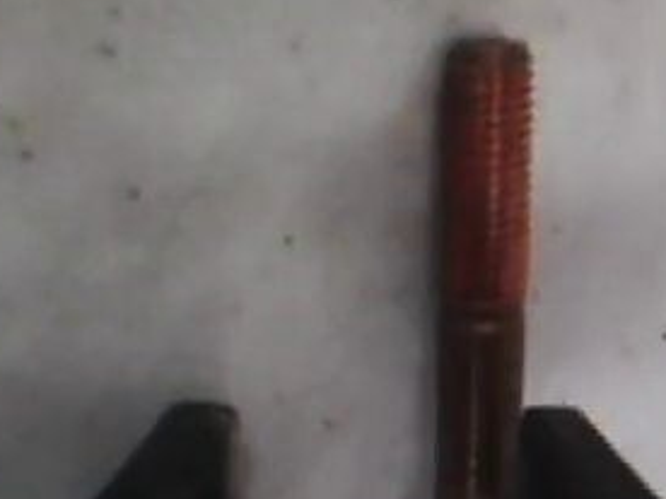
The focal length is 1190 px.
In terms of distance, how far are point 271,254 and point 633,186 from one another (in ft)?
0.16

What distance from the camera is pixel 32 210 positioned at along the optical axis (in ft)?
0.34

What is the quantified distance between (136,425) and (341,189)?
0.101 ft

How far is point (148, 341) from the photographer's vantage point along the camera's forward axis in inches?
4.54

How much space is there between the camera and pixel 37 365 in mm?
110

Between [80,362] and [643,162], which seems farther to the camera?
[643,162]

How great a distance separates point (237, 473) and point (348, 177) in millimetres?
33

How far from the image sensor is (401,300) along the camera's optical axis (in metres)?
0.13

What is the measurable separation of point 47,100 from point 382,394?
0.170ft

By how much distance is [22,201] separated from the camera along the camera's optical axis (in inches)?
4.09

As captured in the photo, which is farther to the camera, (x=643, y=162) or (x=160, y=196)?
(x=643, y=162)

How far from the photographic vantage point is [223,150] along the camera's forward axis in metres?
0.11

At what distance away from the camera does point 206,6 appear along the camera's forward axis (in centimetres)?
10.6

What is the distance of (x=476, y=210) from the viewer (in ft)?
0.41

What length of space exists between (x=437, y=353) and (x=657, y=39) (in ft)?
0.14

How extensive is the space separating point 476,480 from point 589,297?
0.03 meters

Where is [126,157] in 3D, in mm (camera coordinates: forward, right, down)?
(107, -19, -8)

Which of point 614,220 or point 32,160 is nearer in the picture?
point 32,160

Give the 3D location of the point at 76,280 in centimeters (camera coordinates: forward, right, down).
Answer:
(10.9, -2.3, 0.3)

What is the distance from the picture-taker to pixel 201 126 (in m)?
0.11

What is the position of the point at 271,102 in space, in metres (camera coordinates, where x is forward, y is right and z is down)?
(0.113, -0.006, -0.014)
